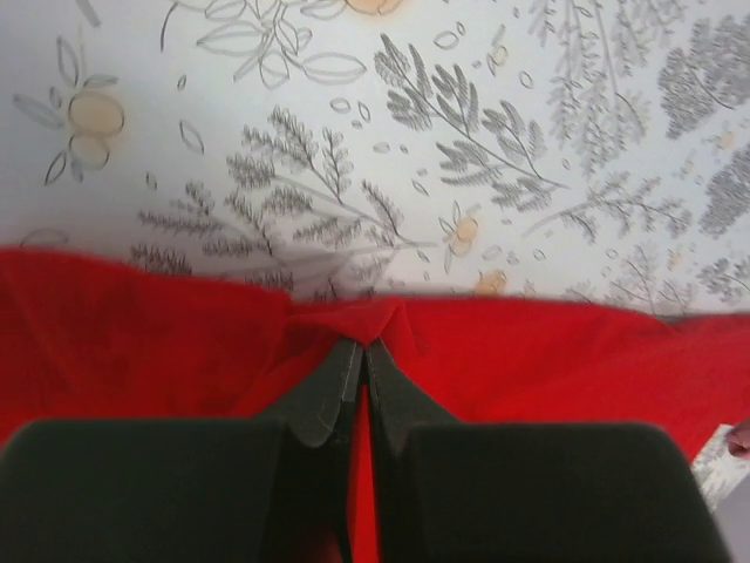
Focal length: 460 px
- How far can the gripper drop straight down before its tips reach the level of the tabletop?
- 38 mm
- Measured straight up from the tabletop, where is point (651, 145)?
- 0 mm
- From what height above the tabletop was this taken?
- 144 mm
